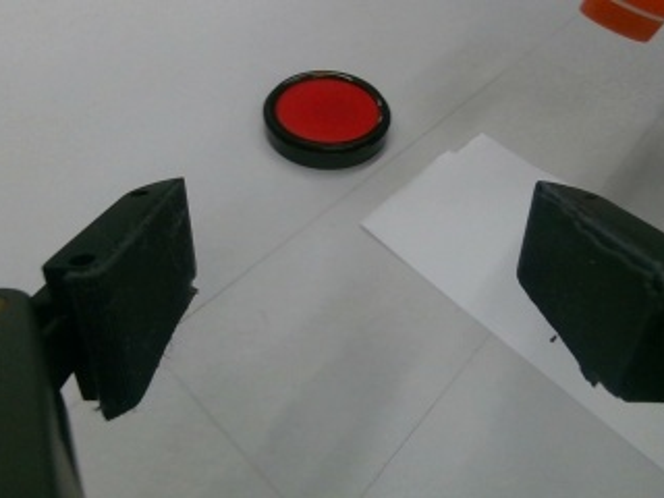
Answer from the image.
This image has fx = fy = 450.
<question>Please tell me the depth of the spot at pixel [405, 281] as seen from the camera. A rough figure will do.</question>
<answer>Approximately 198 millimetres.</answer>
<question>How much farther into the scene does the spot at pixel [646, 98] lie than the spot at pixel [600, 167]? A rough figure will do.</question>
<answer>Approximately 42 millimetres.</answer>
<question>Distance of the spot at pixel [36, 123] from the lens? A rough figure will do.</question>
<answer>Approximately 240 millimetres.</answer>
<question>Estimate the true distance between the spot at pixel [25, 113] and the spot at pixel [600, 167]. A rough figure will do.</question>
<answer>Approximately 319 millimetres.</answer>
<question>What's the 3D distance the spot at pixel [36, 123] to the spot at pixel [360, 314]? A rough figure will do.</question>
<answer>Approximately 203 millimetres.</answer>
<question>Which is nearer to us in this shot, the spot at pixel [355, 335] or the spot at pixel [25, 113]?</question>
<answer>The spot at pixel [355, 335].</answer>
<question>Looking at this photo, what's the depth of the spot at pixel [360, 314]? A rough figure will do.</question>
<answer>Approximately 187 millimetres.</answer>
